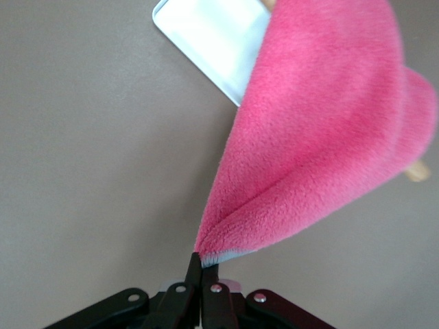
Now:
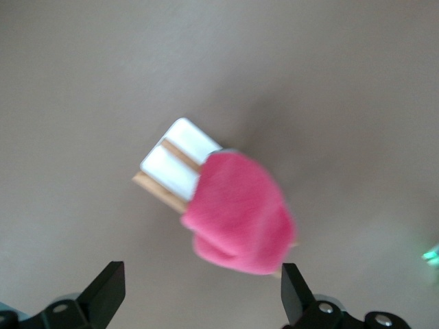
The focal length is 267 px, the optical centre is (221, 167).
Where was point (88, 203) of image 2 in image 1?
[50, 79]
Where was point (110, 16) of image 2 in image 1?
out of view
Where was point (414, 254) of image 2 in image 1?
out of view
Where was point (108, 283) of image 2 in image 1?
on the gripper
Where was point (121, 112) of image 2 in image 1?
out of view
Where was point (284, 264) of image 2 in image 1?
on the gripper
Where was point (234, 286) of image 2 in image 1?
[286, 247]
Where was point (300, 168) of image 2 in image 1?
hidden
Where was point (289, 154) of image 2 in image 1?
hidden
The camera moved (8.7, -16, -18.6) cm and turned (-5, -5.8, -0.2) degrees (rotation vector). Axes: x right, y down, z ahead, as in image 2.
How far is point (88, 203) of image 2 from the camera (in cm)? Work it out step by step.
Same point in image 1: (50, 79)
Lens distortion: small
Corrected for the turn = (50, 79) rotated by (5, 5.8, 0.2) degrees = (82, 58)
Shift in y = 58 - 203 = -145 px
Pixels from centre = 58 - 167 = -109 px
Depth = (focal length * move down - pixels from centre * move ahead) / shift = (267 * (-16) - (-109) * (-18.6)) / (-145) = (-4272 - 2027.4) / (-145) = -6299.4 / (-145) = 43.4 cm
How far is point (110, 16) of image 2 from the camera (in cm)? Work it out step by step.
Same point in image 1: out of view, so can't triangulate
Depth ~ 35.8 cm
